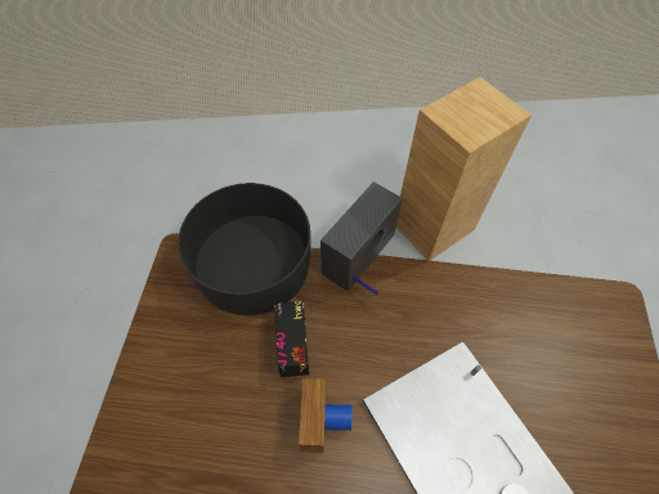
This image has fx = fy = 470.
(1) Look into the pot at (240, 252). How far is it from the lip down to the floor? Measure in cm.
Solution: 6 cm
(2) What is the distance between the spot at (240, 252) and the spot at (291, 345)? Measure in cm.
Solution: 16 cm
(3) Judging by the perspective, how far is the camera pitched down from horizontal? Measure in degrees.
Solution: 59°
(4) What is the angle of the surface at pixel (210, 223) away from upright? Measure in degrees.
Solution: 5°
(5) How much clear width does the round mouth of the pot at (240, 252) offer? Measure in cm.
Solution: 15 cm
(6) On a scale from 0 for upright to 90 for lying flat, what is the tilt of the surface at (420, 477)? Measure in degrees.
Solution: 90°
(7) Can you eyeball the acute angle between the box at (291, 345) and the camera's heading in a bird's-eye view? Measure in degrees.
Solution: 7°
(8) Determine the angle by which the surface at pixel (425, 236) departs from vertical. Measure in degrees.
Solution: 0°
